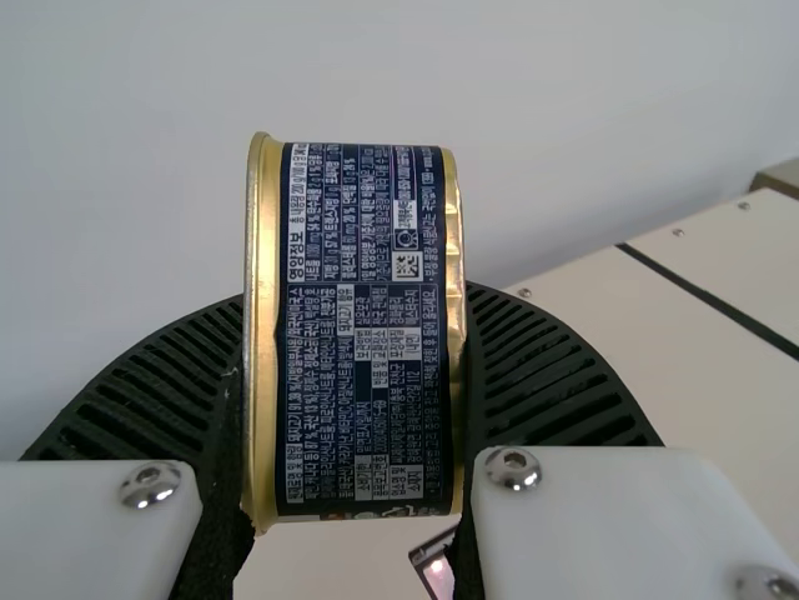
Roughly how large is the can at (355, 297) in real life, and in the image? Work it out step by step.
Physical size ~ 8.0 cm
Endpoints: (353, 517), (357, 145)
Size in pixels = sqrt((357 - 353)**2 + (517 - 145)**2) = 372 px
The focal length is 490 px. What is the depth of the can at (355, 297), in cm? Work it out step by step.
Depth = focal length * physical size / size in pixels = 490 * 8.0 / 372 = 10.5 cm
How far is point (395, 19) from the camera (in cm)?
38.1
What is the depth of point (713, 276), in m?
0.532
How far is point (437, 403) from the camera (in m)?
0.103
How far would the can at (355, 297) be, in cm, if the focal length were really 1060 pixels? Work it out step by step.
Depth = focal length * physical size / size in pixels = 1060 * 8.0 / 372 = 22.8 cm
